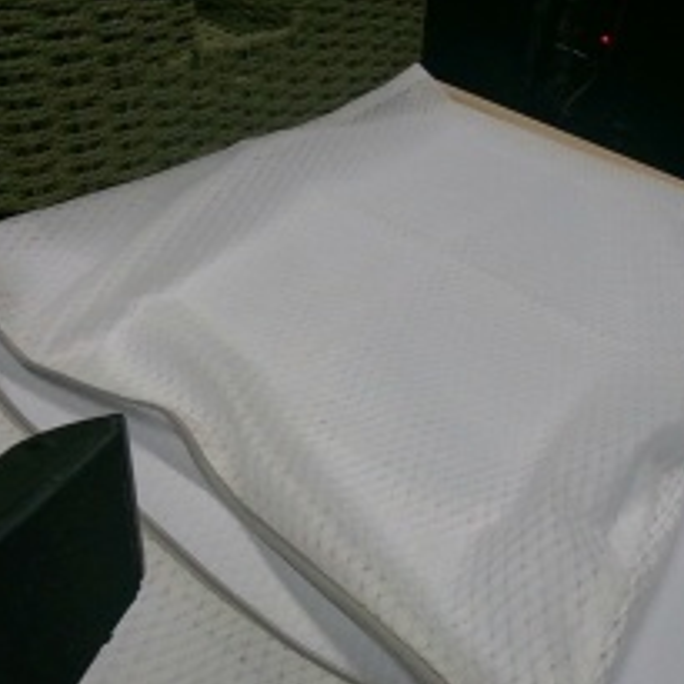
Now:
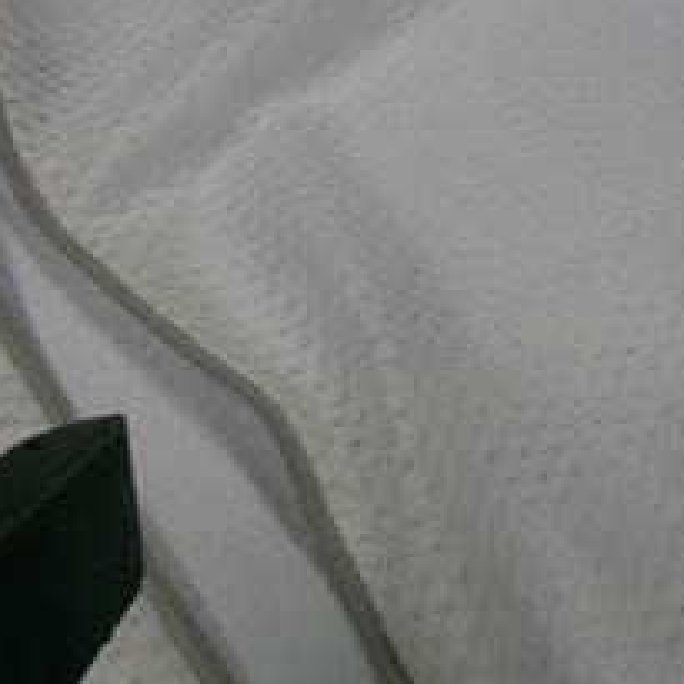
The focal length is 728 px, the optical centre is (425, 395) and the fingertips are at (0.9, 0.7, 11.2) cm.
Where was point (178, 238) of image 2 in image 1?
[101, 361]
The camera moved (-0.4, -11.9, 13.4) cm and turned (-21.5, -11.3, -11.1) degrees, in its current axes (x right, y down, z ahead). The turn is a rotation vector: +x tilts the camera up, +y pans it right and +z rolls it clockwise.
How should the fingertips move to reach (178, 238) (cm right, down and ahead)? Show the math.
Match in image 1: (101, 361)
Lens distortion: small
Without the rotation = (101, 361) rotated by (21.5, 11.3, 11.1) degrees = (277, 28)
Shift in y = 28 - 238 = -210 px
Pixels from centre = 28 - 395 = -367 px
Depth = (focal length * move down - pixels from centre * move ahead) / shift = (728 * (-11.9) - (-367) * 13.4) / (-210) = (-8663.2 - (-4917.8)) / (-210) = -3745.4 / (-210) = 17.8 cm
Right of the camera = (x - centre x) * depth / focal length = (178 - 425) * 17.8 / 728 = -6.0 cm
Down from the camera = (y - centre y) * depth / focal length = (238 - 395) * 17.8 / 728 = -3.8 cm
Offset = (right, down, depth) - fingertips = (-6.0, -3.8, 17.8) - (0.9, 0.7, 11.2) = (-6.9, -4.5, 6.6) cm
Between the fingers? no
